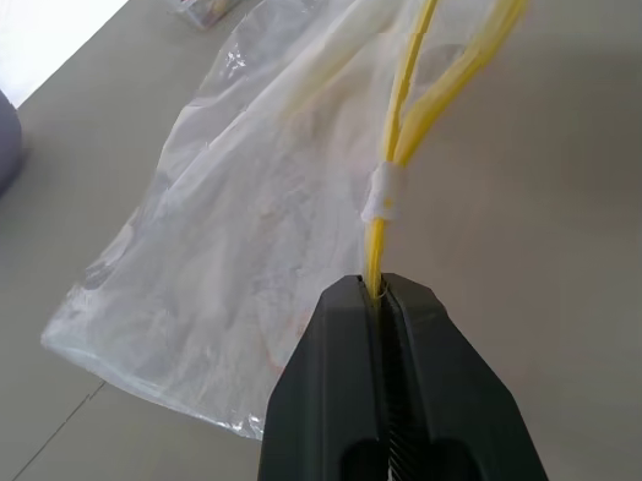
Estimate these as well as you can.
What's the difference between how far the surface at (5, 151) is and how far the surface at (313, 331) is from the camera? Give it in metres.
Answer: By about 0.303 m.
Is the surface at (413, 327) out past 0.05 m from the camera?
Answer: yep
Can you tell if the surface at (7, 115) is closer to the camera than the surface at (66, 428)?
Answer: nope
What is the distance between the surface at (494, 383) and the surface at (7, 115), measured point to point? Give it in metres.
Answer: Around 0.429 m.
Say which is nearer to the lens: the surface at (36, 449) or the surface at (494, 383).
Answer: That would be the surface at (494, 383).
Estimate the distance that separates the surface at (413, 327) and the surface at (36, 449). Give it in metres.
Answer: The distance is about 0.197 m.
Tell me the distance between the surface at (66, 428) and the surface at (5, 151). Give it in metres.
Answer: 0.274 m
